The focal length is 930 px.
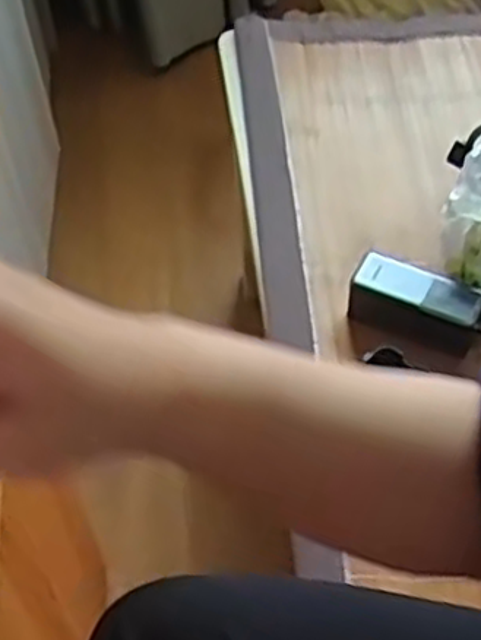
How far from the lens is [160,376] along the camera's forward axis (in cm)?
33.4

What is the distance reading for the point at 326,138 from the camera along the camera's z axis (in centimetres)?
111.1

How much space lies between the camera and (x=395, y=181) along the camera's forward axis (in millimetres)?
1081

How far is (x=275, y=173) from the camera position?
106.5 centimetres

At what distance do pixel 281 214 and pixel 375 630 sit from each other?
570mm

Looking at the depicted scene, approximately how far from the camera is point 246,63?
120.2cm

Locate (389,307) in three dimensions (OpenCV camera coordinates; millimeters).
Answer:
(144, -11, 894)

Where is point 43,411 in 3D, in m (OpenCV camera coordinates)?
(-0.060, 0.029, 0.295)

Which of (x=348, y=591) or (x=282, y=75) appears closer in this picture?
(x=348, y=591)

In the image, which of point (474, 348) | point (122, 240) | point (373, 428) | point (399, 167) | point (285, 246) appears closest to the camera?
point (373, 428)

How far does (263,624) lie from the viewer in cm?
52.6

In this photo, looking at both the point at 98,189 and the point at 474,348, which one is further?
the point at 98,189

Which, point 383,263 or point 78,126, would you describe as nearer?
point 383,263

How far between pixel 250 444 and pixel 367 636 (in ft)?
0.771

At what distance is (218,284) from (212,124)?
310 millimetres

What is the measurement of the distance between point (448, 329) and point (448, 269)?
73 millimetres

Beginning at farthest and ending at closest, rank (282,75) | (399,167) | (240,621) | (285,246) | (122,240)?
(122,240), (282,75), (399,167), (285,246), (240,621)

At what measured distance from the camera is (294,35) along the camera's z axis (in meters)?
1.222

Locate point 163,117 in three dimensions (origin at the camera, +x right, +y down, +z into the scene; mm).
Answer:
(-126, -341, 1692)

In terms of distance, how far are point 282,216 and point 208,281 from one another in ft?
1.807

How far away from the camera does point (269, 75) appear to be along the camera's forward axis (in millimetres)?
1199

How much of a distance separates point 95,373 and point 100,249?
1238mm

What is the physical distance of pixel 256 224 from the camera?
40.10 inches
